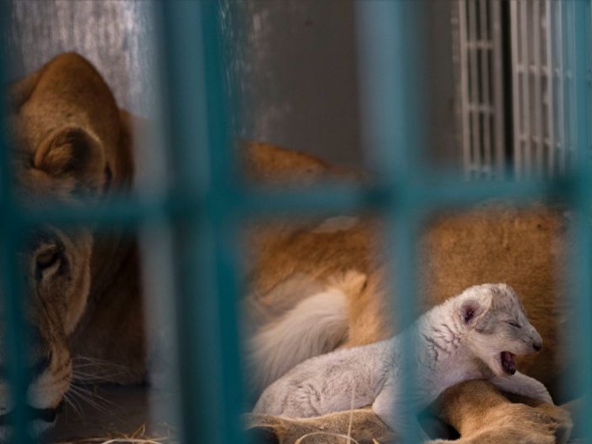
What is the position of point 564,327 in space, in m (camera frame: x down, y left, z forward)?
(0.25, -0.62, 2.55)

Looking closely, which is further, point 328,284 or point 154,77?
point 328,284

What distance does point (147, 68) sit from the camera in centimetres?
318

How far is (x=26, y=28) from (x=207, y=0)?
2.55 metres

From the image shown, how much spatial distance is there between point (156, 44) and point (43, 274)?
1518 millimetres

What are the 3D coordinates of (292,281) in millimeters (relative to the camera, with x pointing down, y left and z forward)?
(170, 10, 3133)

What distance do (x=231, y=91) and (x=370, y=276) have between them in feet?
6.03

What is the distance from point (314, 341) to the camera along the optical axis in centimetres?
291

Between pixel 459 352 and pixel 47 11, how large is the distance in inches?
73.7

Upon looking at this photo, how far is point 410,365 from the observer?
1.26 meters

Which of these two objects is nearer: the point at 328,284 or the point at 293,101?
the point at 328,284

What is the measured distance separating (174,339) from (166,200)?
146mm

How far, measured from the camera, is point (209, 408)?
3.57ft

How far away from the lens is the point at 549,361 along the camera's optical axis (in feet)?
8.27

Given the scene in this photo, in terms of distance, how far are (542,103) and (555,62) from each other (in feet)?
0.83

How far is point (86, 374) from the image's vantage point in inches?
119

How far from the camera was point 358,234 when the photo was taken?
3.05 m

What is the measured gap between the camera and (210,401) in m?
1.09

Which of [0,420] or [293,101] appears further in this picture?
[293,101]

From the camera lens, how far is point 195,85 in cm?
103

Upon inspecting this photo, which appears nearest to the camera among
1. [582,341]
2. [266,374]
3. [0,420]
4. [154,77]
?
[154,77]

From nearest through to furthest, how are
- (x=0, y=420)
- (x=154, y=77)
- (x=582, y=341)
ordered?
(x=154, y=77)
(x=582, y=341)
(x=0, y=420)

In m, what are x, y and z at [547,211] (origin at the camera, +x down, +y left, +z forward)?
(-0.02, -0.62, 2.72)
